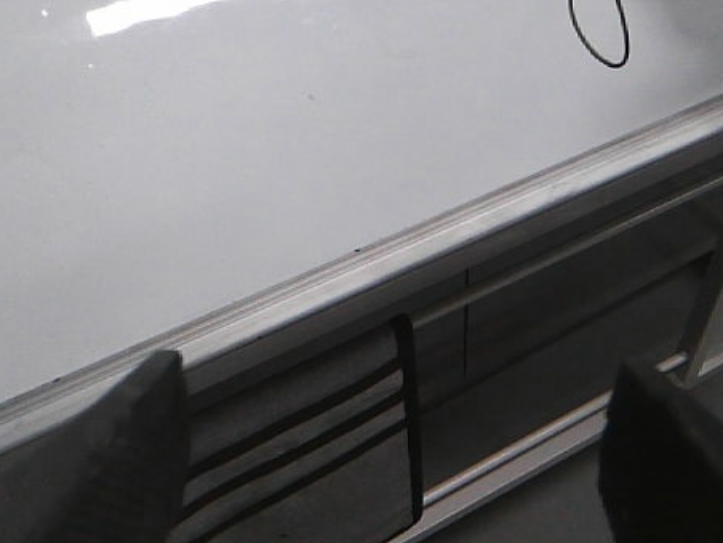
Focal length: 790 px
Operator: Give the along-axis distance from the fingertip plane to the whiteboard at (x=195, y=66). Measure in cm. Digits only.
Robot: 22.5
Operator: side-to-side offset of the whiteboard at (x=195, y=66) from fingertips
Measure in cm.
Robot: 8.1 to the left
